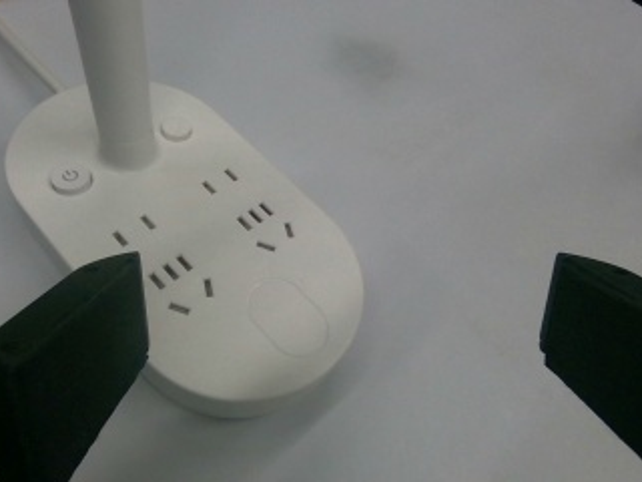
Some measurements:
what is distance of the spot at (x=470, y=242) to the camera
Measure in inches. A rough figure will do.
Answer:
about 10 inches
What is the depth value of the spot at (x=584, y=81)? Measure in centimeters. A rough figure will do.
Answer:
about 38 centimeters
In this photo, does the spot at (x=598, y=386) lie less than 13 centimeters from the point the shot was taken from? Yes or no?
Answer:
yes
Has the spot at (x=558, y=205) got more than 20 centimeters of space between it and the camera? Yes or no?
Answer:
yes
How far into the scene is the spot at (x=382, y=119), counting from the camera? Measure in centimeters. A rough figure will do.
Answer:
about 29 centimeters
